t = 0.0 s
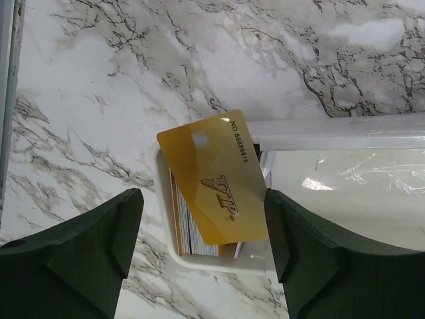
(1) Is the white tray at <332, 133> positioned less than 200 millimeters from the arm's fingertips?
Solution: yes
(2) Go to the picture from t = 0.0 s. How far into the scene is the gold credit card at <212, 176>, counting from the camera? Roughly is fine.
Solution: 156 millimeters
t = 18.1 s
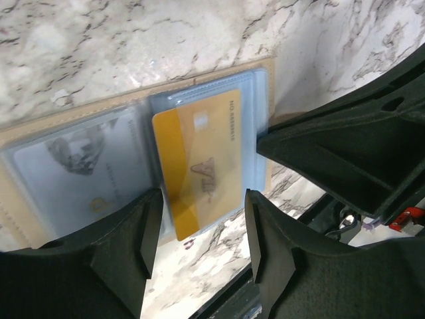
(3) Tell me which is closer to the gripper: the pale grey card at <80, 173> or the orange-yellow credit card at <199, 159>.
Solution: the orange-yellow credit card
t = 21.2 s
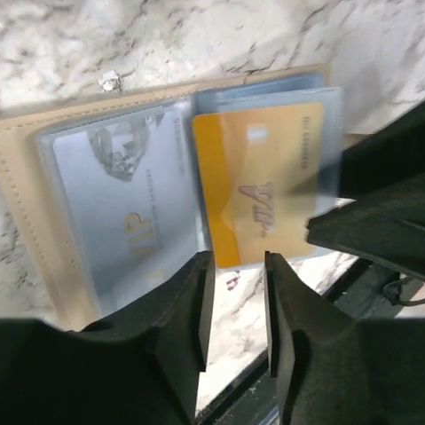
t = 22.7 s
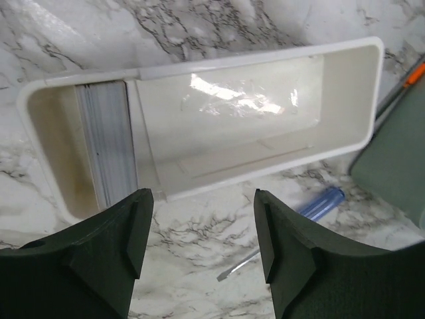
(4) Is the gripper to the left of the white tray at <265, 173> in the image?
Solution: yes
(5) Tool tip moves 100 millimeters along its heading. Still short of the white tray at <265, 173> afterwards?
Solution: no
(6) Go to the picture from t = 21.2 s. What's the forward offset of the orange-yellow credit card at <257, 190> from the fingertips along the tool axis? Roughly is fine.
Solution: 32 millimeters
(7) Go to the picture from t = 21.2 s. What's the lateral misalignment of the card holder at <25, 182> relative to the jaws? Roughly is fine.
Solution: 68 millimeters left
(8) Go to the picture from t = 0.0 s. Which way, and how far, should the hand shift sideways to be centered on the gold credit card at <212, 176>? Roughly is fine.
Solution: 6 millimeters right
